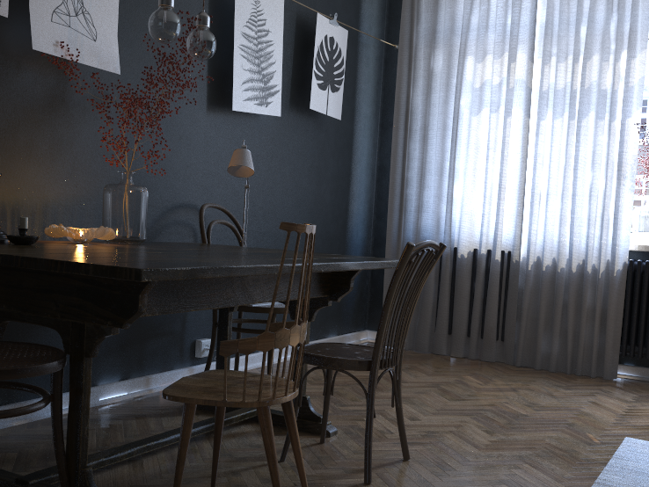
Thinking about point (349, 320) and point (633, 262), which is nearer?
point (633, 262)

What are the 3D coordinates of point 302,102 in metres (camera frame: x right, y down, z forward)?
(-0.14, -0.86, 4.78)

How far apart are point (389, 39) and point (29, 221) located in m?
3.44

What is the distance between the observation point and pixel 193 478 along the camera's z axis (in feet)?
8.21

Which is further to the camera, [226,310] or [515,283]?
[515,283]

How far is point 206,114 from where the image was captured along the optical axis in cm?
396

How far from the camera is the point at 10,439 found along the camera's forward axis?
2.78 meters

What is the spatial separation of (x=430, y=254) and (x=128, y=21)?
1758 mm

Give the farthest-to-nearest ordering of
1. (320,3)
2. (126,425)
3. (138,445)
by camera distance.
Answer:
(320,3)
(126,425)
(138,445)

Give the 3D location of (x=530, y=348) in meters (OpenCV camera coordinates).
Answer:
(1.33, 0.68, 5.05)

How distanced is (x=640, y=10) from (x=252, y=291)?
3.36 meters

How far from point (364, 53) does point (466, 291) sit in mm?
1791

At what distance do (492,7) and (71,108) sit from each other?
312 cm

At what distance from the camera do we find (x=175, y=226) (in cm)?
380

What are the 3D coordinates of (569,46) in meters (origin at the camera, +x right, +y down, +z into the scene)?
(1.53, -1.23, 4.95)

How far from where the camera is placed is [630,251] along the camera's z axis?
4.92 metres

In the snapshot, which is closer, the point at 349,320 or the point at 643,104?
the point at 643,104

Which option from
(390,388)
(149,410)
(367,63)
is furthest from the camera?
(367,63)

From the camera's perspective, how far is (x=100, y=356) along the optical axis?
3.41 m

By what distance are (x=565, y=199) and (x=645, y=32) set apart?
1.09 meters

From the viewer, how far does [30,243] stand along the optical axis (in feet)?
8.22

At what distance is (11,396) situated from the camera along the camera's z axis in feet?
9.83

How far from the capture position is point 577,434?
11.2 feet
